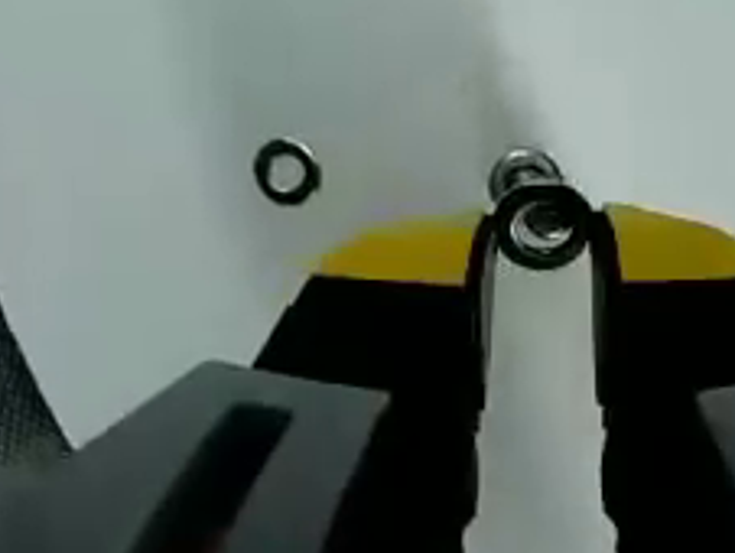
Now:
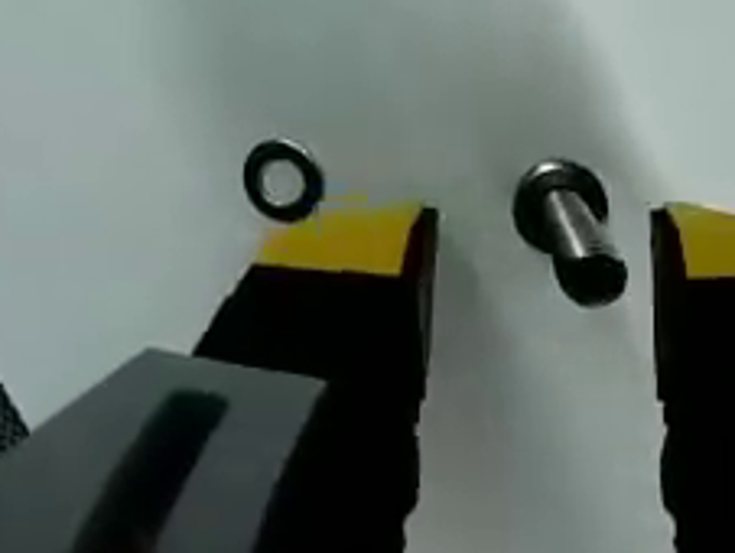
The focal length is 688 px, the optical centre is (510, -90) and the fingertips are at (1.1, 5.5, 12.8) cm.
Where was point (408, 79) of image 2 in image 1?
[395, 95]
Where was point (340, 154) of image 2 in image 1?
[335, 152]
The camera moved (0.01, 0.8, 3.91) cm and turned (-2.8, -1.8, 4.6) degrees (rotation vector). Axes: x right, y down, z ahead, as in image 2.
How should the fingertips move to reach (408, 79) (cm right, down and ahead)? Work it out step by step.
Match in image 1: (395, 95)
Lens distortion: too large to triangulate
Estimated depth: about 14.9 cm
Right of the camera: about -2.3 cm
Down from the camera: about 3.8 cm
Offset = (right, down, depth) - fingertips = (-2.3, 3.8, 14.9) - (1.1, 5.5, 12.8) = (-3.4, -1.7, 2.1) cm
Between the fingers? no
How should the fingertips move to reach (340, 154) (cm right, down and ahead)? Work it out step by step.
Match in image 1: (335, 152)
Lens distortion: too large to triangulate
Estimated depth: about 14.5 cm
Right of the camera: about -3.8 cm
Down from the camera: about 5.5 cm
Offset = (right, down, depth) - fingertips = (-3.8, 5.5, 14.5) - (1.1, 5.5, 12.8) = (-4.9, 0.0, 1.7) cm
Between the fingers? no
